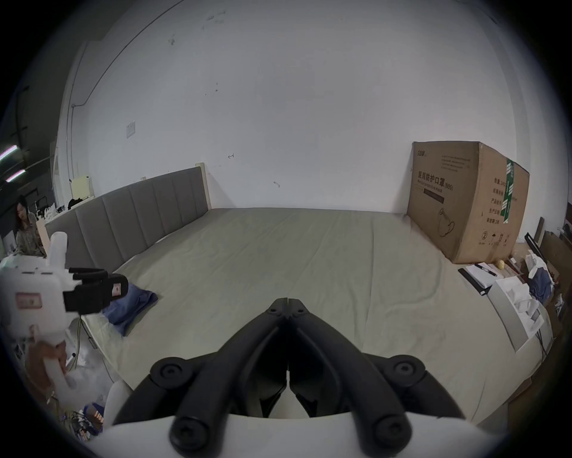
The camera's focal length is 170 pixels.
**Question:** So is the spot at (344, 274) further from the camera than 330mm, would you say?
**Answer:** Yes

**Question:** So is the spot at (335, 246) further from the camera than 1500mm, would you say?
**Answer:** No

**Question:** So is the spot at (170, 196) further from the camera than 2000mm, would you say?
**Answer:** No

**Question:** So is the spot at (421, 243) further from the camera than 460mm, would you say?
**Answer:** Yes

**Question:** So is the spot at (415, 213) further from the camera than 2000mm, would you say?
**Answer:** No

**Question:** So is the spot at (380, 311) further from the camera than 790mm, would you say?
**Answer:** No

